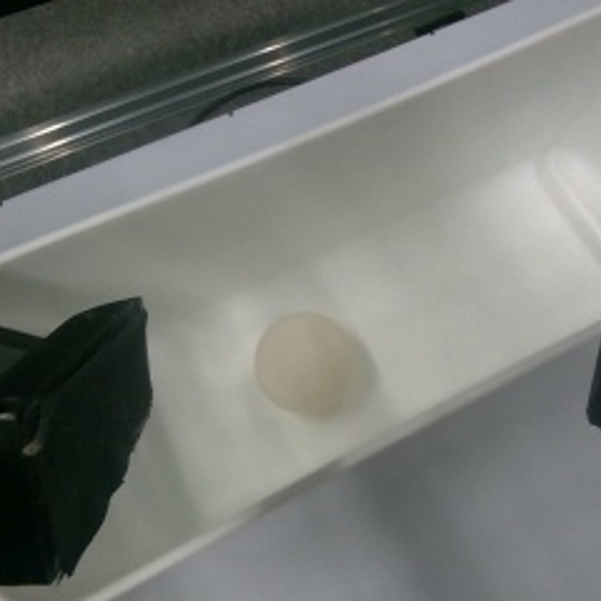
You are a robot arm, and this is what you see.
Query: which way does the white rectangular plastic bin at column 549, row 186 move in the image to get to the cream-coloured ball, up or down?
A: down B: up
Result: A
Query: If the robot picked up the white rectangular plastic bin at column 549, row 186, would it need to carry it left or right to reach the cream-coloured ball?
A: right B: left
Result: B
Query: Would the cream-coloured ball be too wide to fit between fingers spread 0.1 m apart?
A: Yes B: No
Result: B
